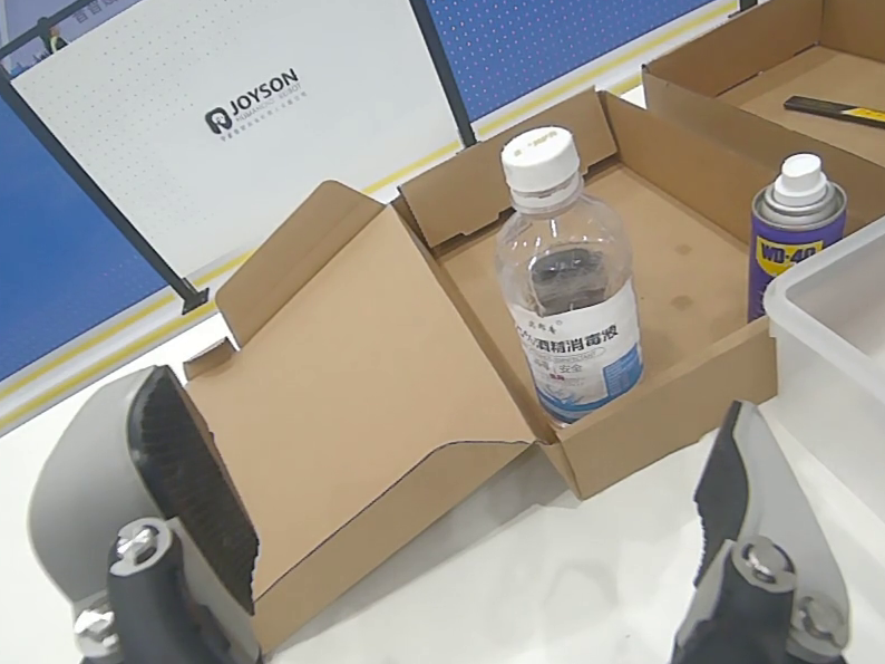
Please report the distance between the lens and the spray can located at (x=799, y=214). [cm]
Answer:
The spray can located at (x=799, y=214) sits about 25.9 centimetres away.
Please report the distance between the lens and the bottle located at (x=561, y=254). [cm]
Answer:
The bottle located at (x=561, y=254) sits about 23.3 centimetres away.
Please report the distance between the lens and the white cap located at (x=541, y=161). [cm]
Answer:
The white cap located at (x=541, y=161) sits about 21.0 centimetres away.
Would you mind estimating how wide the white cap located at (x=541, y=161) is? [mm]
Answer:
My estimate is 30 millimetres.
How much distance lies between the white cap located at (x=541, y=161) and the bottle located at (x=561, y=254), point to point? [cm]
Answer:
Just about 4.2 centimetres.
